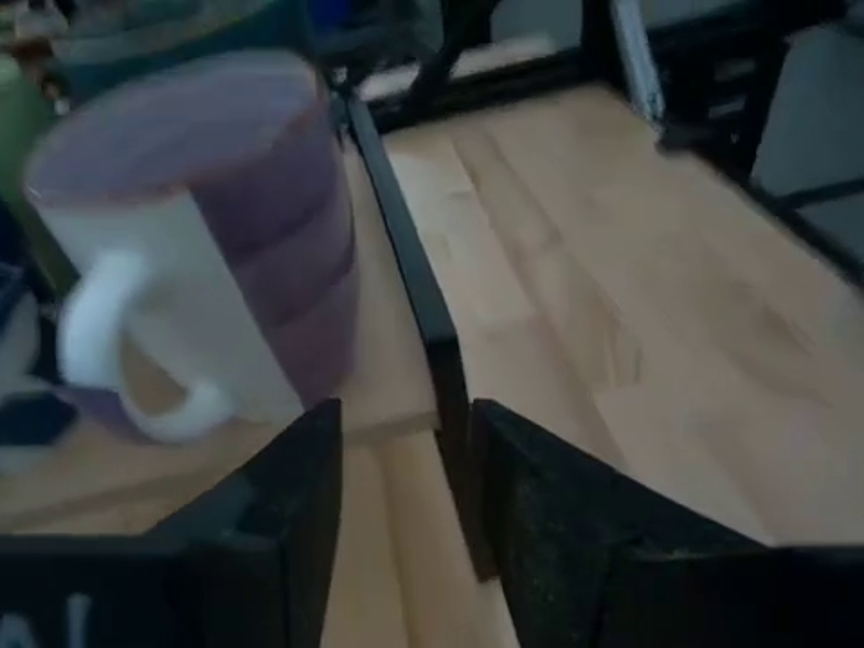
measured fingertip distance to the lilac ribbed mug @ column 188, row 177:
77 millimeters
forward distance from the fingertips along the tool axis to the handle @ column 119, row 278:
37 millimeters
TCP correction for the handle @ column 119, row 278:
68 millimeters to the left; 20 millimeters up
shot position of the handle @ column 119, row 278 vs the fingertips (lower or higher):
higher
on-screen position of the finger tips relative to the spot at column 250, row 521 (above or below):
above
